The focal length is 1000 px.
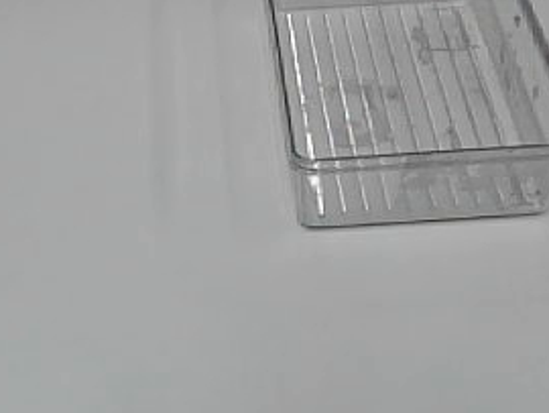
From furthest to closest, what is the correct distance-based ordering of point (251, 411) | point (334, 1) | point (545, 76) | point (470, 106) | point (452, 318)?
point (334, 1) > point (470, 106) > point (545, 76) > point (452, 318) > point (251, 411)

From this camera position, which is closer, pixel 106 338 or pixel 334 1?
pixel 106 338

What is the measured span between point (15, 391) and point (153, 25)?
25.5 cm

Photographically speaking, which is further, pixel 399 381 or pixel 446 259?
pixel 446 259

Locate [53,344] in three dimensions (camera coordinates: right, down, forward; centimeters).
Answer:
(-9.6, 6.0, 43.0)

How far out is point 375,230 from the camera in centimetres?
48.0

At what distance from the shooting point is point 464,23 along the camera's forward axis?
592 millimetres

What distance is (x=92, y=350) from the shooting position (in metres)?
0.428

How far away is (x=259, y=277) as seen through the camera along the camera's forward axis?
0.459m

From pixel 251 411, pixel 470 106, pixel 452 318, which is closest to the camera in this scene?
pixel 251 411

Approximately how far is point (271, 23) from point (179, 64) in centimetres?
5.7

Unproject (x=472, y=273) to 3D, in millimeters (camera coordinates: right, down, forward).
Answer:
(91, 31, 463)

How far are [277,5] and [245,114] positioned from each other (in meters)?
0.095

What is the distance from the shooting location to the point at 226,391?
41.6 centimetres

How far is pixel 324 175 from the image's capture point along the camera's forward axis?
467 millimetres

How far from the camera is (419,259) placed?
18.44 inches

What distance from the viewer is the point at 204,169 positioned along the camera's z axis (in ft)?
1.662

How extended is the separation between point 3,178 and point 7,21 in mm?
130

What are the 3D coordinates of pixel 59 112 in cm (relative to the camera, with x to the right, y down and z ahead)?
(-11.4, -5.0, 53.3)

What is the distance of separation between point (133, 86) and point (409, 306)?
20.3cm

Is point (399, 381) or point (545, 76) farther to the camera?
point (545, 76)

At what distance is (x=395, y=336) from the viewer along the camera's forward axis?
1.436 ft

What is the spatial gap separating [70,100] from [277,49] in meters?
0.115
